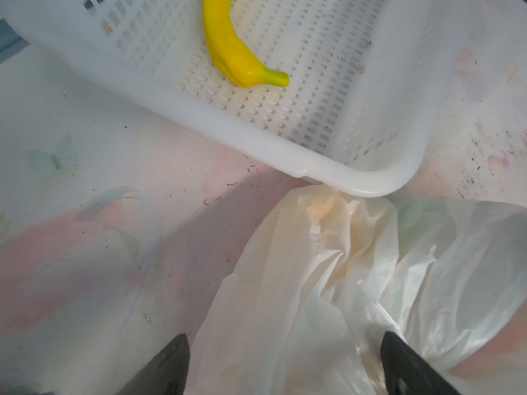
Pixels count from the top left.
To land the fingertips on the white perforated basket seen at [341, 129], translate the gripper 61 mm right, 54 mm up and 187 mm forward.
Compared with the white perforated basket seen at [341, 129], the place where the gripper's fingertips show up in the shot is lower.
